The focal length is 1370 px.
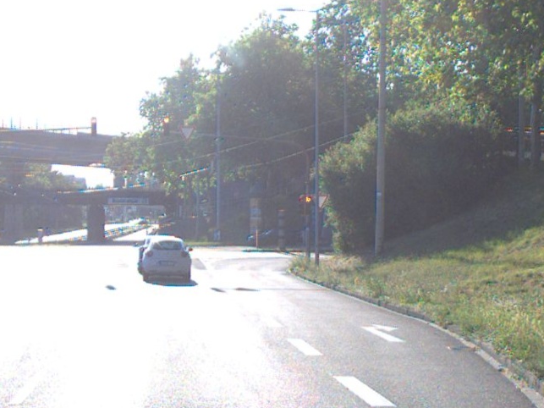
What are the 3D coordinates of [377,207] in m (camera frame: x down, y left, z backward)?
(0.15, -4.41, -57.16)

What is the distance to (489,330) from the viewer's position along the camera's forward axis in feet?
70.1

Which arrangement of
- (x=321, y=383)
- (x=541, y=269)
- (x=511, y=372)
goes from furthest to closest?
(x=541, y=269) → (x=511, y=372) → (x=321, y=383)

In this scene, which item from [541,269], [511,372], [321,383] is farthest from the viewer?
[541,269]

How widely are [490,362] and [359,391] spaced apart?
4.33 meters

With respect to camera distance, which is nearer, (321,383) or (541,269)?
(321,383)

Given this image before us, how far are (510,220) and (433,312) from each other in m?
23.3

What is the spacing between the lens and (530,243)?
4405 centimetres

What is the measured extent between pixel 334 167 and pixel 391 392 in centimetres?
5164

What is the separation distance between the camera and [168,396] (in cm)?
1310

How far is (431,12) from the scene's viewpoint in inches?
1579

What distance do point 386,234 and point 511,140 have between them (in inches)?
382

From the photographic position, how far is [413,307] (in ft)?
100

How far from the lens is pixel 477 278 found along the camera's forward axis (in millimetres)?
37337

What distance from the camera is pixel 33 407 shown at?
12157mm

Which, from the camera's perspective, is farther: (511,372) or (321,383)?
(511,372)

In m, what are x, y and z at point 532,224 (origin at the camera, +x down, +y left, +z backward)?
(0.70, -9.04, -47.84)

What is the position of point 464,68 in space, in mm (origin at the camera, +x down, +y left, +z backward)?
(-4125, -6114, -43932)

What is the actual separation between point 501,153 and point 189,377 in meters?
54.3

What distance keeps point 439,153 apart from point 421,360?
144 ft

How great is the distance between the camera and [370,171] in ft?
206

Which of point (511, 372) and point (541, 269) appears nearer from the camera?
point (511, 372)

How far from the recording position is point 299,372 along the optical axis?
1568 cm
